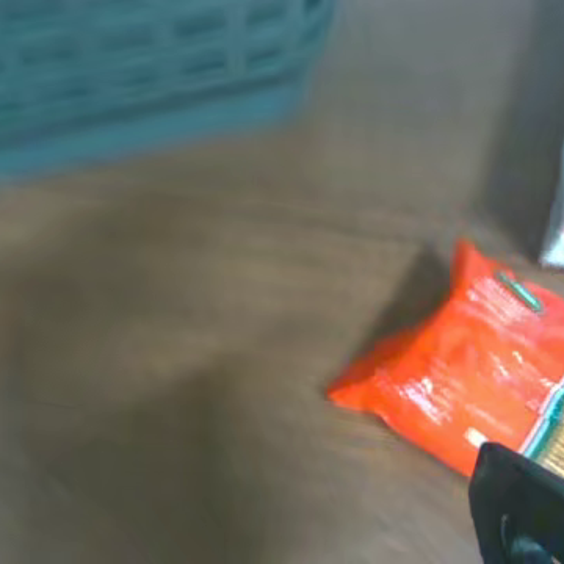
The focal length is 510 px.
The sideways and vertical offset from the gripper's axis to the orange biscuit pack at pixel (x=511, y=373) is 10.3 cm right and 3.3 cm down.
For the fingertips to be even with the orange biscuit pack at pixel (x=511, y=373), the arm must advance 7.8 cm.
